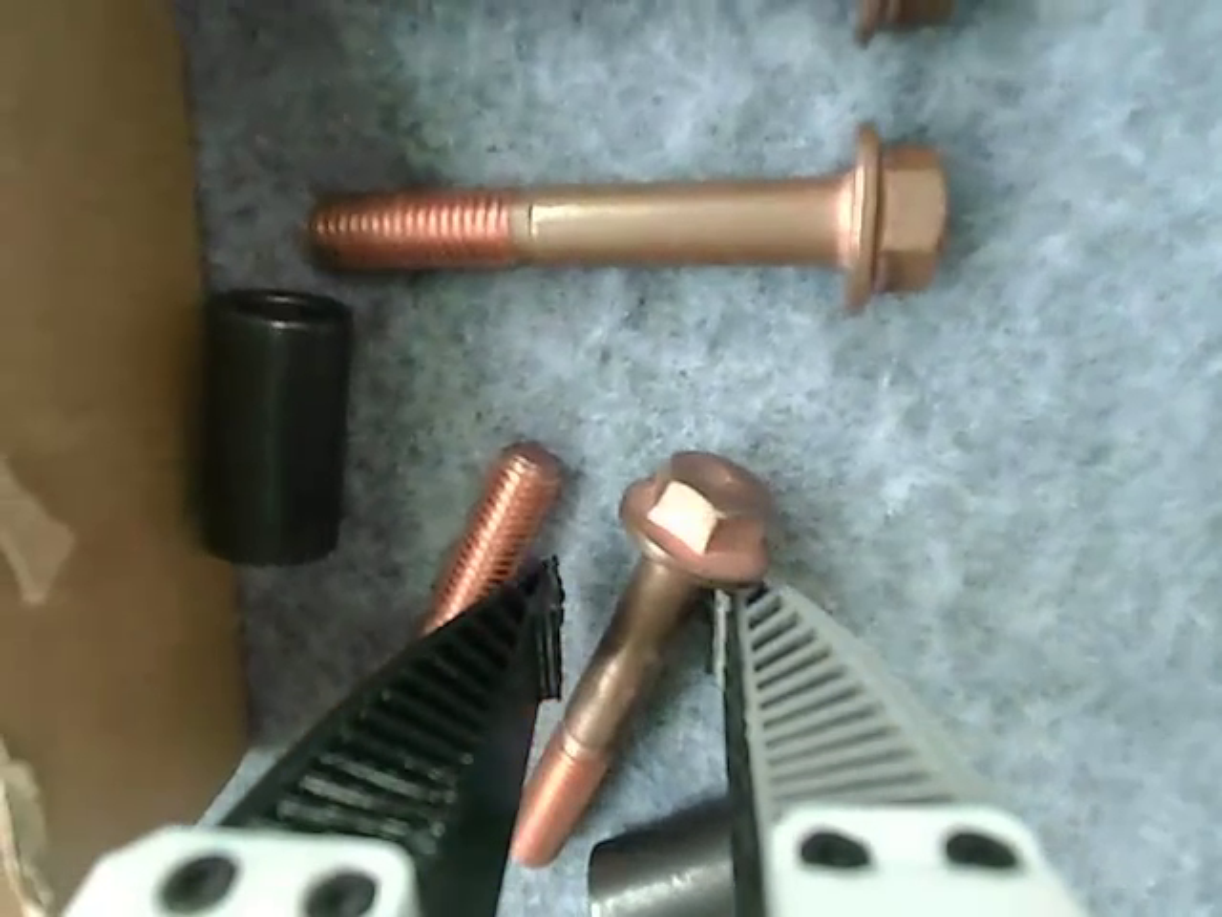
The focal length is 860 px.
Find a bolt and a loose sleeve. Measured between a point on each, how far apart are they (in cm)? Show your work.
Bolt: at (650, 633), depth ~ 12.0 cm
Loose sleeve: at (277, 426), depth ~ 11.1 cm
Gap across the image ~ 5.6 cm
Depth gap = 12.0 - 11.1 = 0.9 cm
Straight-line distance = sqrt(gap across the image**2 + depth gap**2) = sqrt(5.6**2 + 0.9**2) = 5.7 cm
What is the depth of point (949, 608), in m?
0.12
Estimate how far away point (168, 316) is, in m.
0.11
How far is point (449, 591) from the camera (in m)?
0.12
